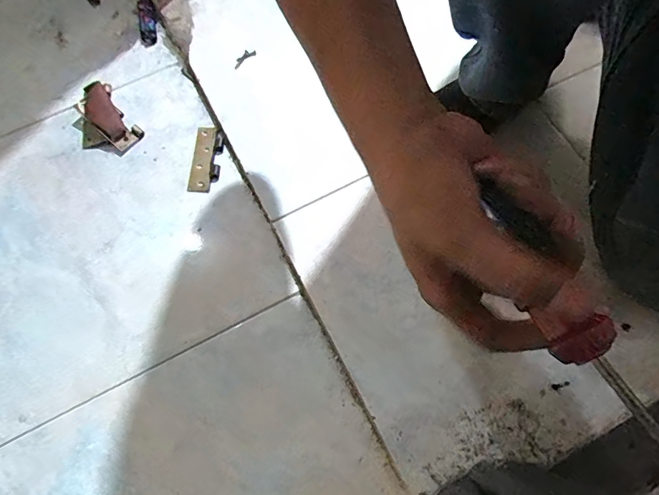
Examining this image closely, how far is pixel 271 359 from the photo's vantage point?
1.622 feet

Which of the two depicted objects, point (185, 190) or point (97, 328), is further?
point (185, 190)

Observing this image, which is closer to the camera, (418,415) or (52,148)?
(418,415)

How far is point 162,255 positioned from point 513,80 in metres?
0.458

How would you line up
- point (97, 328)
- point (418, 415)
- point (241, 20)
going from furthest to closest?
point (241, 20) > point (97, 328) > point (418, 415)

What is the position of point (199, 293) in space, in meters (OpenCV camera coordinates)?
(-0.158, 0.055, 0.515)

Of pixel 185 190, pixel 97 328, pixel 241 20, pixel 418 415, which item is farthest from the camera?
pixel 241 20

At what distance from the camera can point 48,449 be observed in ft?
1.535

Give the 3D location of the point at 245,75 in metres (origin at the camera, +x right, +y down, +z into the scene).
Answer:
(-0.123, -0.250, 0.617)

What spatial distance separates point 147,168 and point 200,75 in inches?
5.98

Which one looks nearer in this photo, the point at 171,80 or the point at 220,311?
the point at 220,311

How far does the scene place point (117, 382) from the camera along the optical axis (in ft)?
1.594

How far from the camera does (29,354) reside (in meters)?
0.493

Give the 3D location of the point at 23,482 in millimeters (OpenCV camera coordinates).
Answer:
(-330, 254, 458)

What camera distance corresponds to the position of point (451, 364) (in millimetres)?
470

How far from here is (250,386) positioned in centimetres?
48.6

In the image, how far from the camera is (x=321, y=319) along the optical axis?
0.497 meters

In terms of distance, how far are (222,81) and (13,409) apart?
0.483 metres

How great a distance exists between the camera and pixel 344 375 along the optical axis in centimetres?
48.4

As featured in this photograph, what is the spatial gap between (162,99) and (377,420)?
0.533m

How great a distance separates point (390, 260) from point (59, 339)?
40.5 cm

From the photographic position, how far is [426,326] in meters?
0.486

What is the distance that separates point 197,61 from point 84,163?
0.215m
